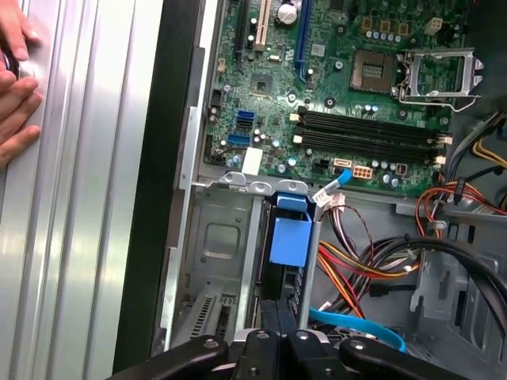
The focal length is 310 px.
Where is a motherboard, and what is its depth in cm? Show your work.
Location: (329, 86)
Edge pixels: (214, 71), (473, 102)
Apparent size = sqrt((473 - 214)^2 + (102 - 71)^2) = 261 px
Actual size ≈ 25.2 cm
Distance from the camera = focal length * actual size / apparent size = 310 * 25.2 / 261 = 29.9 cm
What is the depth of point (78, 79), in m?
0.33
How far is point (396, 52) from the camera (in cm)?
31.7
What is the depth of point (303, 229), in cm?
18.0
